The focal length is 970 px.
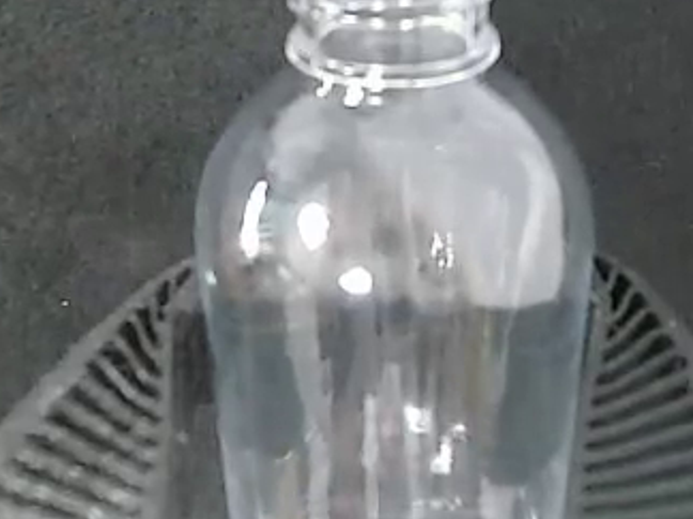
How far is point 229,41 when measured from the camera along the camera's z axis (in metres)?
0.21

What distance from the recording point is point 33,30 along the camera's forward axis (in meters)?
0.22

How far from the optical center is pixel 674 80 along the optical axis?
0.663 ft

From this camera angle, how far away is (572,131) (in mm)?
203

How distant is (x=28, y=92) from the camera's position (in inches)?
8.59

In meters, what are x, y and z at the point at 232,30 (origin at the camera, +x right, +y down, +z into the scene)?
(-0.026, -0.051, 0.214)

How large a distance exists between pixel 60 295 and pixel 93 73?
1.95 inches

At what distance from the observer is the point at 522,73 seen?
8.11 inches

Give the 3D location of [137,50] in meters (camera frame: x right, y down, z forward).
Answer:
(-0.047, -0.047, 0.216)

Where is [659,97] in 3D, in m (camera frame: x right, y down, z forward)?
(0.067, -0.034, 0.202)

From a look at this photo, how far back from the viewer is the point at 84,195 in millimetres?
214

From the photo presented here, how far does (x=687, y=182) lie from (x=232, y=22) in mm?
105

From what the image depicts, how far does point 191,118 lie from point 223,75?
0.01 meters

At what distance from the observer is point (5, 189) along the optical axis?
0.709 ft

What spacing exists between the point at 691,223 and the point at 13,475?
0.15 metres

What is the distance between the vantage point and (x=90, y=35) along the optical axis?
0.715ft

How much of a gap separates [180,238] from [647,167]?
0.10 m
